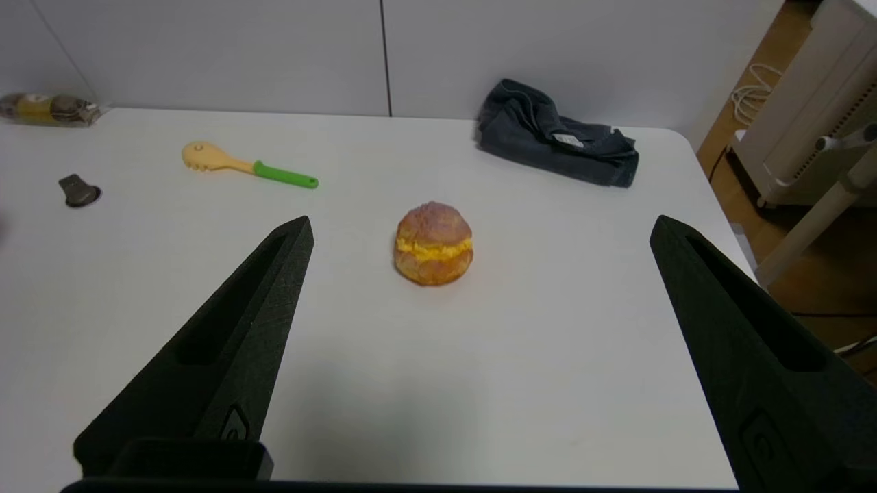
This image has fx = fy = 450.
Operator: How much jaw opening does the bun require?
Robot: 69 mm
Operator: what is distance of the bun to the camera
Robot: 392 mm
